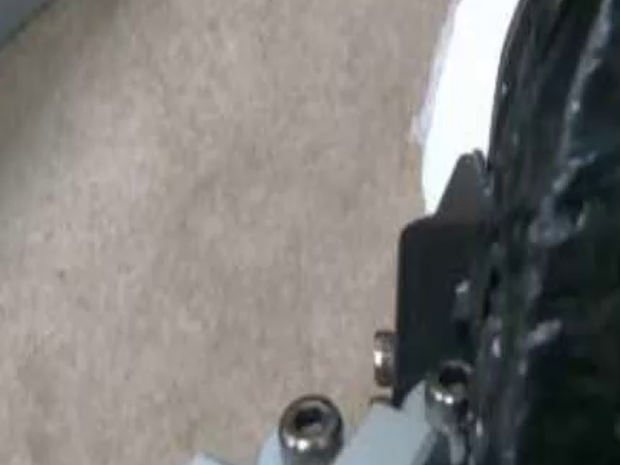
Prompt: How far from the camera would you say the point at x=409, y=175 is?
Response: Approx. 41.0 cm.

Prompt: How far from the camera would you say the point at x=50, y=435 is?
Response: Approx. 43.9 cm.

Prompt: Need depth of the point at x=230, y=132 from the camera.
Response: Approx. 45.0 cm.

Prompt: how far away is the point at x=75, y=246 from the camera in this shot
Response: Approx. 46.8 cm.

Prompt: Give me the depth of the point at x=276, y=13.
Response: Approx. 46.5 cm.

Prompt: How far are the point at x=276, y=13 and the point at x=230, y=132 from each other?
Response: Approx. 6.8 cm.

